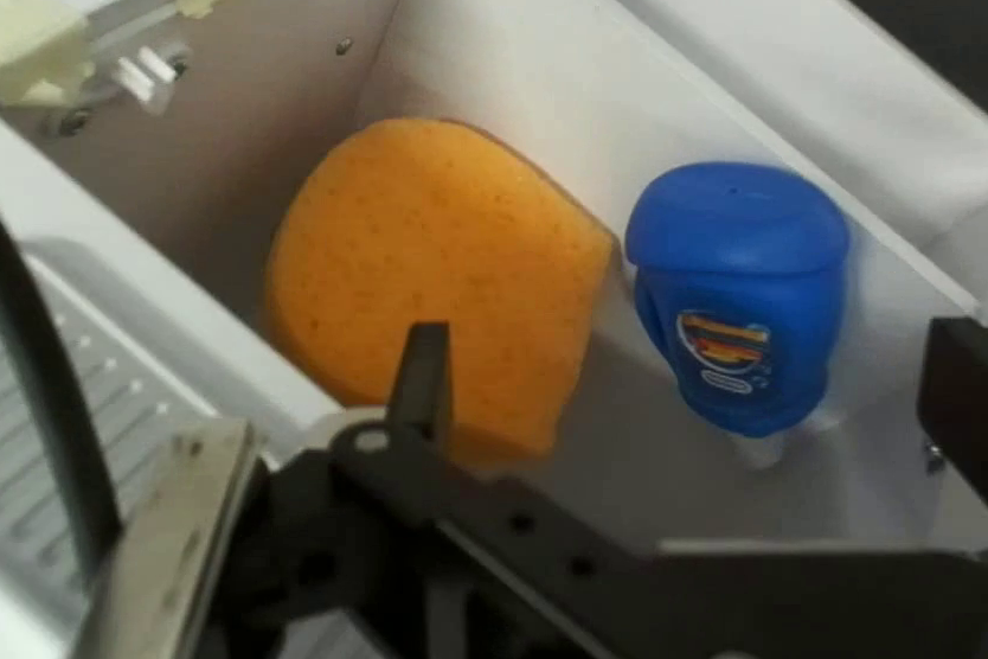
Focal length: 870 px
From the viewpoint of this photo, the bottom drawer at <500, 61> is 12.8 inches away.
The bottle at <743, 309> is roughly 2.7 inches across.
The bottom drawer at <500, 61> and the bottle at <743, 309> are 5.3 inches apart.
